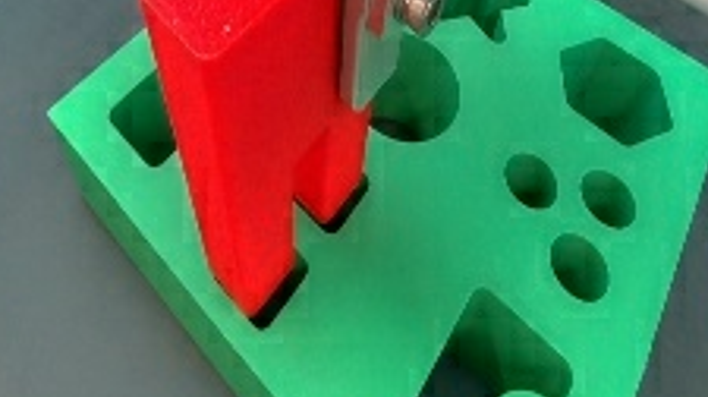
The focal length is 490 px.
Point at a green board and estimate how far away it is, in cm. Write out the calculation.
Location: (539, 162)
Edges: (233, 389), (669, 47)
Size in pixels = √((669 − 233)² + (389 − 47)²) = 554 px
True size ≈ 24.8 cm
Depth = focal length × true size ÷ size in pixels = 490 × 24.8 ÷ 554 = 21.9 cm
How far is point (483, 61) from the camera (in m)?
0.24
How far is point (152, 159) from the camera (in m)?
0.26
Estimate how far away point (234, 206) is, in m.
0.13
